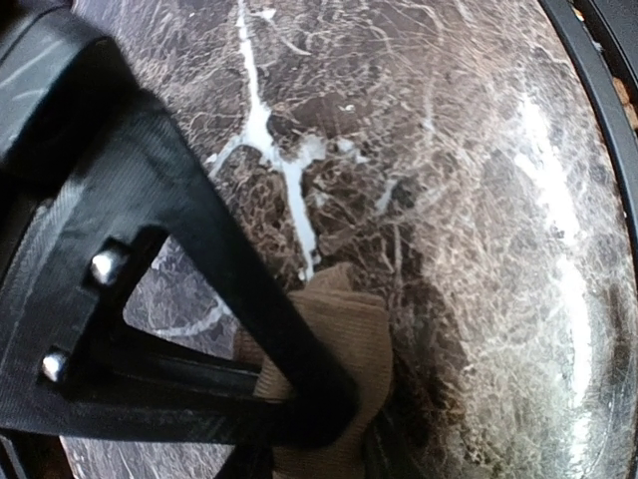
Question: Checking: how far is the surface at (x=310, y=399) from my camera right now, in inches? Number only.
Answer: 2.7

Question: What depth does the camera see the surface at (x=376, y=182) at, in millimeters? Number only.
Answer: 101

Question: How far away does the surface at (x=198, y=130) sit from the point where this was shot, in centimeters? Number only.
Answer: 13.9

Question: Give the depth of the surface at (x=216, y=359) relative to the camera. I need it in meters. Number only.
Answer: 0.090

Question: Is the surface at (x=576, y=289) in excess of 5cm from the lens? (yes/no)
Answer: yes

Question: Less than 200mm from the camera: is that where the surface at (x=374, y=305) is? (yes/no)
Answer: yes

